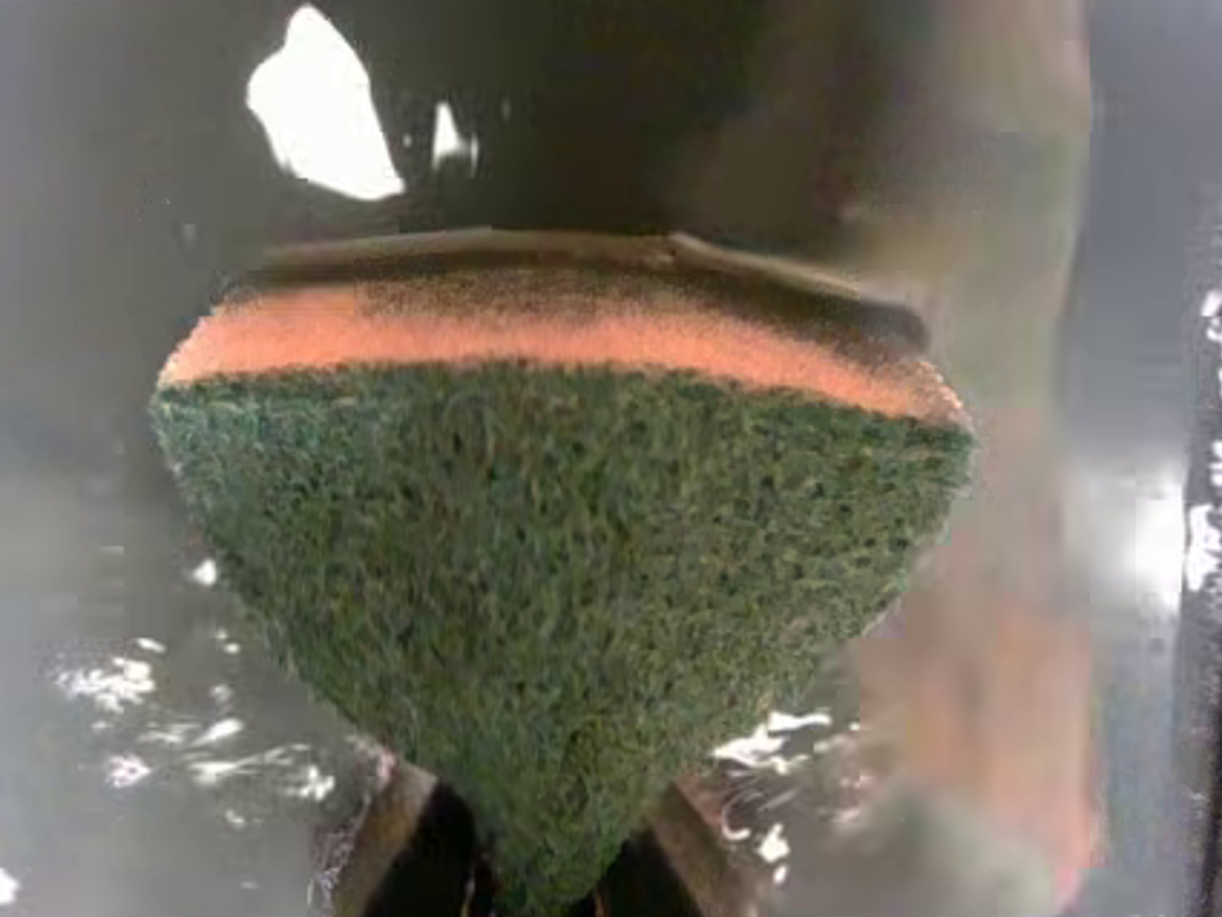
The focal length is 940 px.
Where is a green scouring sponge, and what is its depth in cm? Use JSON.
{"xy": [553, 550], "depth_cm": 6.5}
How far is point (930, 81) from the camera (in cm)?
7.2
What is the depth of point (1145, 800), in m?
0.105
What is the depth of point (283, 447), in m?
0.067
